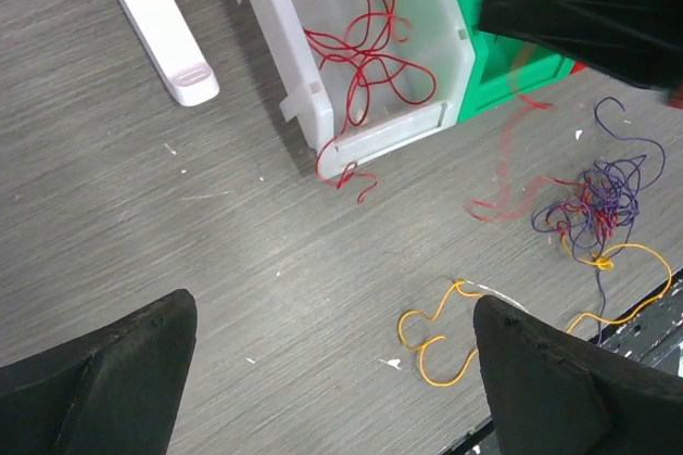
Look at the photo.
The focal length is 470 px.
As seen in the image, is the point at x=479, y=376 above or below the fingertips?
In the image, the point at x=479, y=376 is below the fingertips.
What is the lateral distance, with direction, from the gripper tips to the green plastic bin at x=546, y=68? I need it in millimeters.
The left-right offset of the green plastic bin at x=546, y=68 with respect to the end effector is 172 mm right.
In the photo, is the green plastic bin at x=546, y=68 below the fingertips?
No.
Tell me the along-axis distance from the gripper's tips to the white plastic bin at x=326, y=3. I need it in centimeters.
Depth-wise, along the approach, the white plastic bin at x=326, y=3 lies in front of the fingers by 28.7 cm.
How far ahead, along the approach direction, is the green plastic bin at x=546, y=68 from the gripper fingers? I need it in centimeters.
Along where the gripper points, the separation between its tips and the green plastic bin at x=546, y=68 is 27.3 cm.
